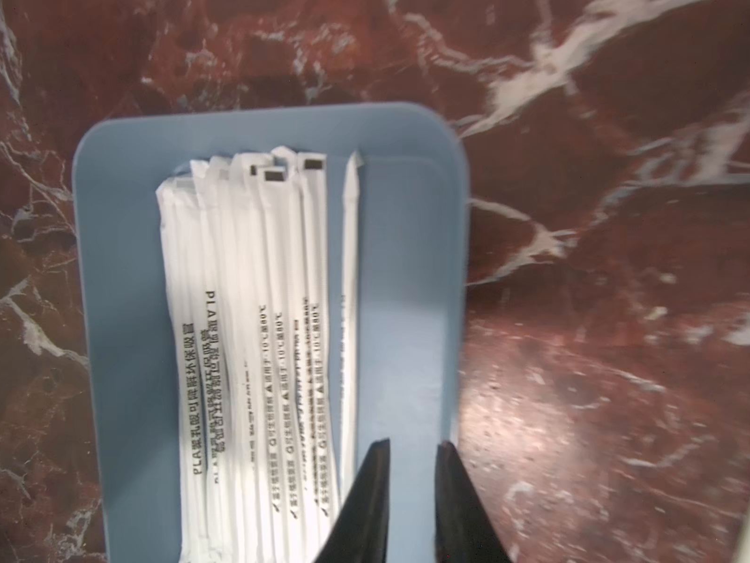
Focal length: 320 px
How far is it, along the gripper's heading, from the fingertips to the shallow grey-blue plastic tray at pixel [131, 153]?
around 0.118 m
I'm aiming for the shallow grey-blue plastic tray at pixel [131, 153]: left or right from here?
left
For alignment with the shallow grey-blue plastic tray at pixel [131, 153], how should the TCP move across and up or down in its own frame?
left by 0.153 m / up by 0.068 m
